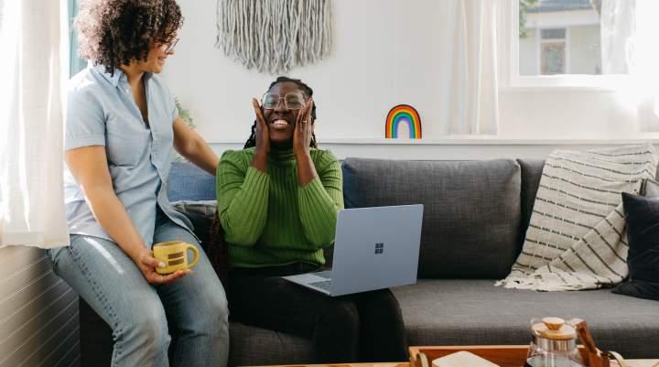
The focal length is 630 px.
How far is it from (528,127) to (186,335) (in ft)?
6.06

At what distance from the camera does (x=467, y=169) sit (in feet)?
7.48

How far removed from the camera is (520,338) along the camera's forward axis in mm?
1702

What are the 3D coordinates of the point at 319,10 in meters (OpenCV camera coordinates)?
(-0.04, -0.75, 2.72)

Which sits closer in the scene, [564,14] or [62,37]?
[62,37]

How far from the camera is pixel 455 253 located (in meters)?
2.21

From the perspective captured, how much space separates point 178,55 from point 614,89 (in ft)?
6.28

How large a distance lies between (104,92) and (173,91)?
1.12m

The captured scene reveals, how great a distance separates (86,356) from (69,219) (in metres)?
0.35

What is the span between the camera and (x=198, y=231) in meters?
1.95

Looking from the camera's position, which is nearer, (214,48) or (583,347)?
(583,347)

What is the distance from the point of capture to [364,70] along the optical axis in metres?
2.76

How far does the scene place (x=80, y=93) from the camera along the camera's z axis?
1.63m

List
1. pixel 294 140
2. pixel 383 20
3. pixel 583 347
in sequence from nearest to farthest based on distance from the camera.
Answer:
pixel 583 347
pixel 294 140
pixel 383 20

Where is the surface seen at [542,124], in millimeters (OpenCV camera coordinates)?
(939, -262, 2773)

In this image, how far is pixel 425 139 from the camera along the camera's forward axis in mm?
2674

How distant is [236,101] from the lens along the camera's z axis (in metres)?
2.76

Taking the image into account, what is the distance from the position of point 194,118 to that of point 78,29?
1.07 metres

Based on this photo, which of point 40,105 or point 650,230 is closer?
point 40,105

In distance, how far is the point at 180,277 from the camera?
5.08 feet

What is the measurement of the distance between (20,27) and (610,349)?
1.68m

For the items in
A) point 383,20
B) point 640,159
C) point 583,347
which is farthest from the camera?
point 383,20

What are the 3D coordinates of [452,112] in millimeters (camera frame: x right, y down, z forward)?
(521, -302, 2662)
